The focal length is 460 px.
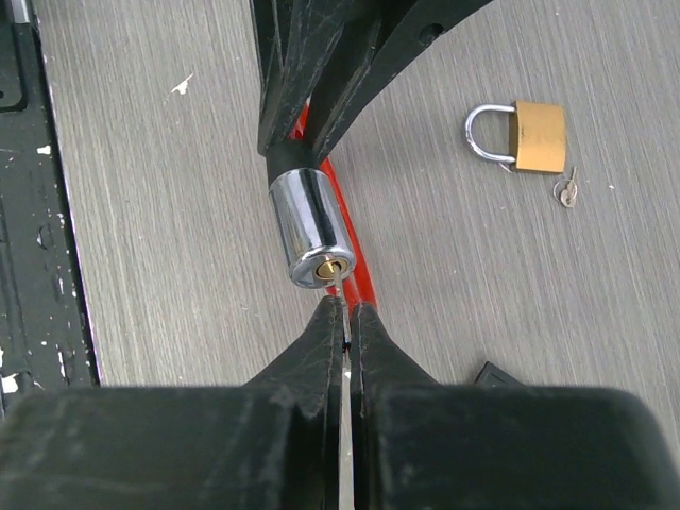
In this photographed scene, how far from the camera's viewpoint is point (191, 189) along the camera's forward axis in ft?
1.249

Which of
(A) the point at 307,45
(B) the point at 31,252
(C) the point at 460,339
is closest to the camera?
(A) the point at 307,45

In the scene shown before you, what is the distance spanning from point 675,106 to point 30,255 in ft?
2.059

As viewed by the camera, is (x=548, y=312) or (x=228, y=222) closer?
(x=228, y=222)

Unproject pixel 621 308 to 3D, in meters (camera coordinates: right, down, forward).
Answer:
(0.278, 0.053, 0.441)

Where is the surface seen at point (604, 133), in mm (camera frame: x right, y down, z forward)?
(269, -124, 455)

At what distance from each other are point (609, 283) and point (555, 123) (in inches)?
6.50

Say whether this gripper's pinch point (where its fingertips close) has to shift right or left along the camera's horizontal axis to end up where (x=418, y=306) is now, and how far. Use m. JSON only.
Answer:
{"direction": "right", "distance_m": 0.066}

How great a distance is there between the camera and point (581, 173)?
446 mm

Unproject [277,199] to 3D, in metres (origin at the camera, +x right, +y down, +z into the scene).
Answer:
(-0.023, -0.020, 0.170)

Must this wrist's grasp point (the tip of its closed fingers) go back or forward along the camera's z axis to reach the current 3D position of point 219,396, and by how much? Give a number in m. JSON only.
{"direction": "back", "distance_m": 0.115}

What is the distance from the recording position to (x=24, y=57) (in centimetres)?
36.7

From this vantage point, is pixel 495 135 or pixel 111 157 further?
pixel 495 135

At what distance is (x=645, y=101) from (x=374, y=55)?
447 mm

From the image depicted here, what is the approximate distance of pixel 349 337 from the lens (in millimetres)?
111

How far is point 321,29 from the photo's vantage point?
0.486 feet

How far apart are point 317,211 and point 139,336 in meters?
0.264

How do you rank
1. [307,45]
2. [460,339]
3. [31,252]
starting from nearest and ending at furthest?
[307,45] → [31,252] → [460,339]

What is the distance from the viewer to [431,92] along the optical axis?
42.5cm

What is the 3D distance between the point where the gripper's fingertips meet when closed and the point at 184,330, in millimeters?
258

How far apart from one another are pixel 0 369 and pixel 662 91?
26.03 inches

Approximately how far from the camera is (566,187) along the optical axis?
1.439 ft

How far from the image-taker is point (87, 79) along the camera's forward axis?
374mm

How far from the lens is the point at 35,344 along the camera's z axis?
0.351 m

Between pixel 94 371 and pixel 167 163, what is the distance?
173mm

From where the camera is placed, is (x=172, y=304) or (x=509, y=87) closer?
(x=172, y=304)

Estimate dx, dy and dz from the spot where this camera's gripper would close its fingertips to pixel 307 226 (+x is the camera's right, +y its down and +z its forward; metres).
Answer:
(-0.014, -0.027, 0.008)
